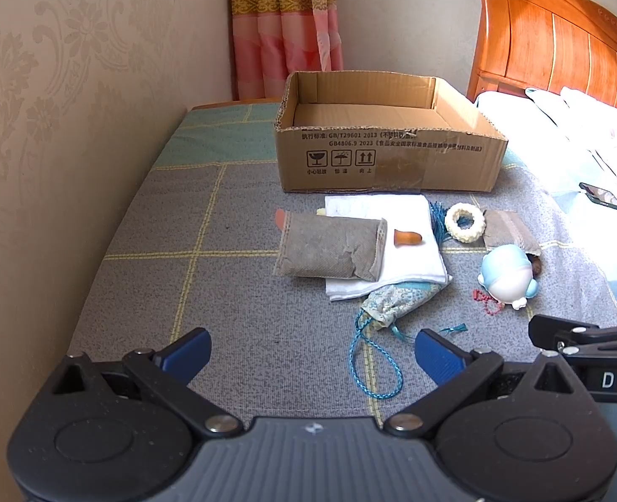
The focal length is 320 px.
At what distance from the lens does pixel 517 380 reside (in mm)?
69

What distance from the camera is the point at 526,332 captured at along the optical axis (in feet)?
0.691

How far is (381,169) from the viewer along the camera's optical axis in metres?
0.309

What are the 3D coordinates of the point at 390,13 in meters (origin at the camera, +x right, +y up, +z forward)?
(0.323, 0.957, 0.963)

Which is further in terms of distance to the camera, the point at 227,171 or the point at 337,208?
the point at 227,171

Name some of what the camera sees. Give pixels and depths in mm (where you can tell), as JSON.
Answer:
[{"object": "blue-and-white toy", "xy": [509, 277], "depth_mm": 208}, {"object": "grey checked blanket", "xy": [242, 311], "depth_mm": 237}, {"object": "cream scrunchie", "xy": [464, 222]}, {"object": "floral drawstring bag", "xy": [395, 303], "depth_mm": 213}, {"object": "grey pouch", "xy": [330, 248], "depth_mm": 243}, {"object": "open cardboard box", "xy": [385, 159], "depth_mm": 300}]

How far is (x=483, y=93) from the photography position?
0.991m

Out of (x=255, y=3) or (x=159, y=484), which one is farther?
(x=255, y=3)

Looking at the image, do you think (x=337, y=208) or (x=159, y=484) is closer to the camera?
(x=159, y=484)

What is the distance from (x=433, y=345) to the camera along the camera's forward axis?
0.118 meters

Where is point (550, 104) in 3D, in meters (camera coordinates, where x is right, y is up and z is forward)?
(0.919, 0.565, 0.831)

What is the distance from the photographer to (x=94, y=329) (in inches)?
8.73

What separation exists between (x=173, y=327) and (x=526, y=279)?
0.282 meters

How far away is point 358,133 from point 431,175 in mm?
96

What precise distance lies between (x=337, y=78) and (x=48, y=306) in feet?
1.632

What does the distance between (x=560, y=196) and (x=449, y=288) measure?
66.9 cm

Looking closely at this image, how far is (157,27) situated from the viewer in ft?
1.170

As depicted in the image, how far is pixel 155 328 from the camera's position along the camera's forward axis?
0.226 m
